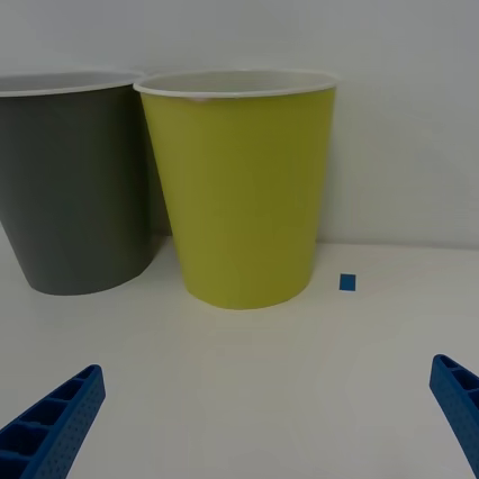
Based on the photo, the length of the light green bin near (241,201) is estimated at 11.3 inches.
The span of the light green bin near (241,201) from edge to edge is 6.6 inches.
The depth at the gray bin near (73,201) is 17.9 inches.
